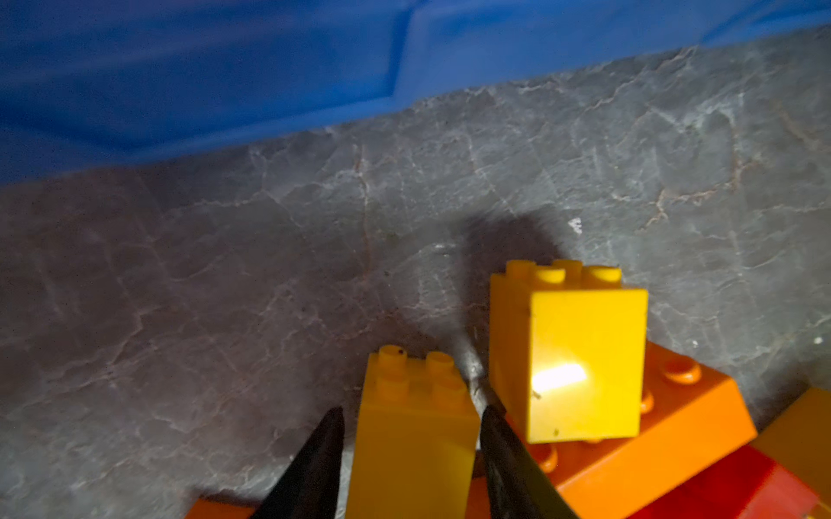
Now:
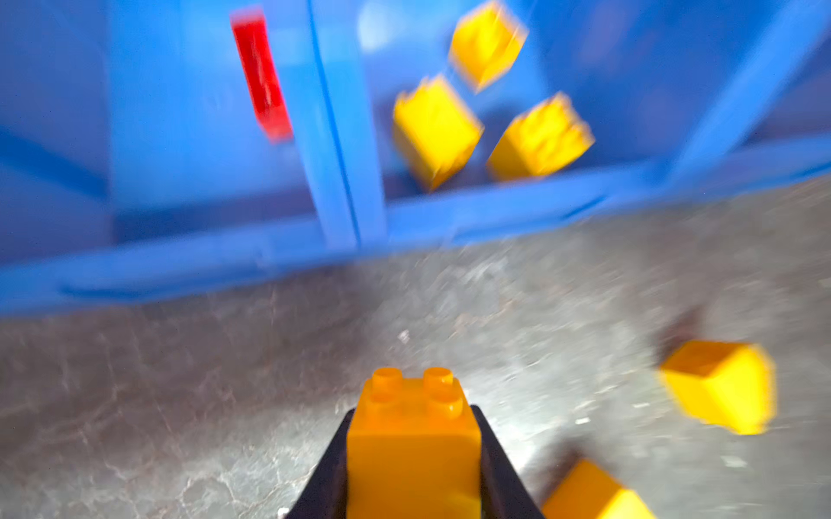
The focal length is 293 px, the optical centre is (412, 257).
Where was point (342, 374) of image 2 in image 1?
[482, 284]
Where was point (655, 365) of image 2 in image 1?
out of view
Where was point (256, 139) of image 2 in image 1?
out of view
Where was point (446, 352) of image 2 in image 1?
[639, 247]
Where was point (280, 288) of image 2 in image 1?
[373, 147]
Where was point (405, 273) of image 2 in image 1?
[580, 120]
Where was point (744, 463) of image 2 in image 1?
out of view
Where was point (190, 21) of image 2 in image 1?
out of view
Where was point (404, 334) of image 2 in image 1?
[576, 221]
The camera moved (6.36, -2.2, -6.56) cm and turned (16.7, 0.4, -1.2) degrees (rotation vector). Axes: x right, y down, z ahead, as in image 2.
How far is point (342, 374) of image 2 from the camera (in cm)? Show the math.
In image 1: (482, 284)
Lens distortion: small
Corrected for the turn = (482, 284) rotated by (-16.7, -0.4, 1.2) degrees = (483, 377)
Disparity in x = 483 - 342 = 141 px
Pixels from centre = 483 - 412 = 71 px
Depth = (focal length × move right - pixels from centre × move ahead) / disparity = (293 × 6.36 - 71 × (-6.56)) / 141 = (1863.48 - (-465.76)) / 141 = 2329.24 / 141 = 16.5 cm
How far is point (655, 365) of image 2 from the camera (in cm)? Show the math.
In image 1: out of view, so can't triangulate
Estimated depth ≈ 17.9 cm
